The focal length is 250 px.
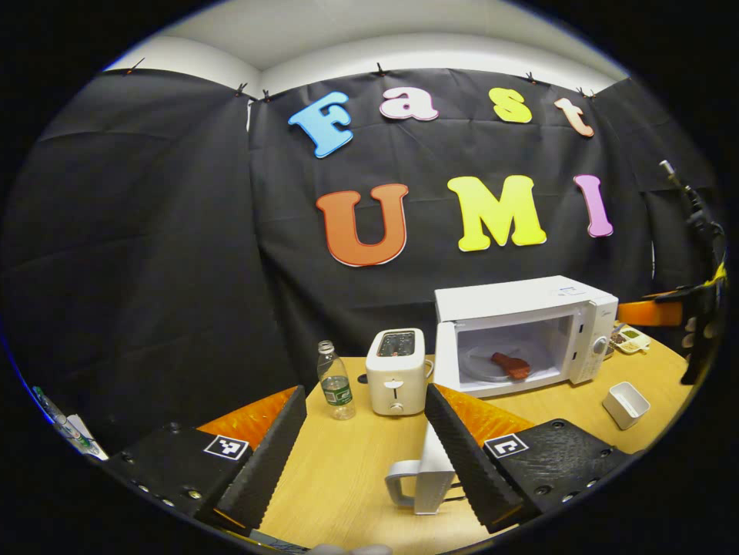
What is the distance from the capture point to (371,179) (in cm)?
77.8

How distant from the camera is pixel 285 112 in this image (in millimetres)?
770

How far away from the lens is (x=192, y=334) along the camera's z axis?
1.864 ft

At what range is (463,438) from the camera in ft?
0.258

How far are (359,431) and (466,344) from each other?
0.388 m

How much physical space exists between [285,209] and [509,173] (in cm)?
81.5

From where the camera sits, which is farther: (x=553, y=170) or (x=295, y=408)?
(x=553, y=170)

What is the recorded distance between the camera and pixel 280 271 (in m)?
0.827

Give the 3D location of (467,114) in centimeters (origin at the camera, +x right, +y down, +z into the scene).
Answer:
(37.1, -70.9, 68.8)

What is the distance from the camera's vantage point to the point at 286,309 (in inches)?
33.44

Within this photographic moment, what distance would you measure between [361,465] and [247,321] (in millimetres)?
612

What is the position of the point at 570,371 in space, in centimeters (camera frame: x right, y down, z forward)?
(45.7, 24.0, 38.1)

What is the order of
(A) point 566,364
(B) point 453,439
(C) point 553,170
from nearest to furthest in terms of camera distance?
(B) point 453,439 → (A) point 566,364 → (C) point 553,170

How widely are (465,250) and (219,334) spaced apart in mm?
846

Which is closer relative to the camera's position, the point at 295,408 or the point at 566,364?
the point at 295,408

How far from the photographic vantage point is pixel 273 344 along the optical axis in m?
0.802

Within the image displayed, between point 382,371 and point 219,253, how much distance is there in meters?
0.620

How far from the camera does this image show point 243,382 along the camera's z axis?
0.677m

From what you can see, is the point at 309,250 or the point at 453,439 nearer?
the point at 453,439

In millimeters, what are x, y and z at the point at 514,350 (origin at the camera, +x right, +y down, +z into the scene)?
(386, 219, 547)

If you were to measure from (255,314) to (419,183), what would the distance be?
29.39 inches

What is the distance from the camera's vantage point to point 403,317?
799 mm

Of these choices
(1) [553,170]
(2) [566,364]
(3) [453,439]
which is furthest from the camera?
(1) [553,170]
